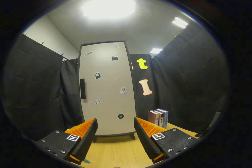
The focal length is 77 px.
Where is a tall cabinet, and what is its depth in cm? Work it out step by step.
Location: (107, 91)
Edges: (79, 92), (133, 86)
Apparent span = √((133 − 79)² + (92 − 86)²) = 54 px
Physical span ≈ 32.4 cm
Distance from the camera = focal length × physical span ÷ apparent span = 77 × 32.4 ÷ 54 = 46.2 cm
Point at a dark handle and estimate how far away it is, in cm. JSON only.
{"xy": [82, 89], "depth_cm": 42.8}
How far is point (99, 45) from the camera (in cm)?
48.4
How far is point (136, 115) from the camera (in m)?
0.430
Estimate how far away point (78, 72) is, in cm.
44.8
